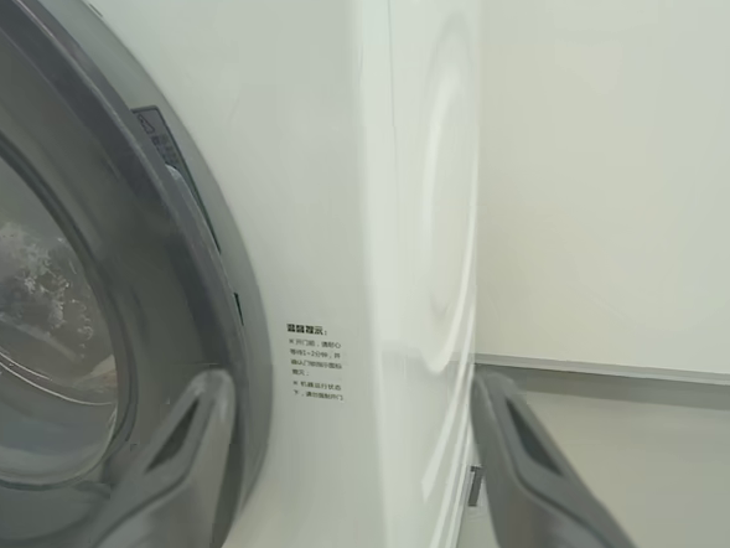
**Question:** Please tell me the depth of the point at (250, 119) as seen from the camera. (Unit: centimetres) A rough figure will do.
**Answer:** 26 cm from the camera.

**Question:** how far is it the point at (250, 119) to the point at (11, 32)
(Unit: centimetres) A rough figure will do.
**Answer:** Looks like 9 cm.

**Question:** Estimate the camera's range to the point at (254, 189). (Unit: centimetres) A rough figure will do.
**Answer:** Somewhere near 27 cm.

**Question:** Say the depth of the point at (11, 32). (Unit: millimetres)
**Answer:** Close to 228 mm.

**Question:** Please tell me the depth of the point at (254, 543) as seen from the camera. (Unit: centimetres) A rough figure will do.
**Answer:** Its depth is about 38 cm.

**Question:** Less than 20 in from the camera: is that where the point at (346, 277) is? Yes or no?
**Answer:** Yes

